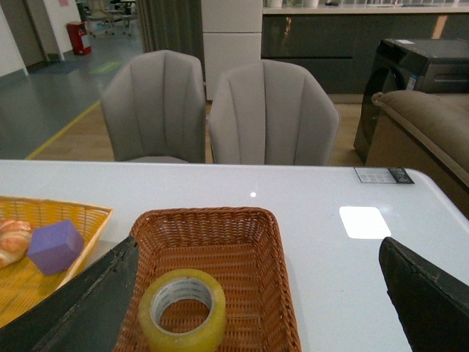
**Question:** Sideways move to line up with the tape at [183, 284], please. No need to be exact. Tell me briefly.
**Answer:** Probably 8 centimeters left.

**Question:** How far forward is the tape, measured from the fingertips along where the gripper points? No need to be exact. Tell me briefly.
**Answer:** Close to 21 centimeters.

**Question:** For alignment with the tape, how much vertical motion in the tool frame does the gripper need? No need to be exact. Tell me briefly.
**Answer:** A correction of 26 centimeters down.

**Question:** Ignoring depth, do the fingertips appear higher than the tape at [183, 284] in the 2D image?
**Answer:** Yes.

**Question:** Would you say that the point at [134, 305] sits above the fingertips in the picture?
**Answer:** No.

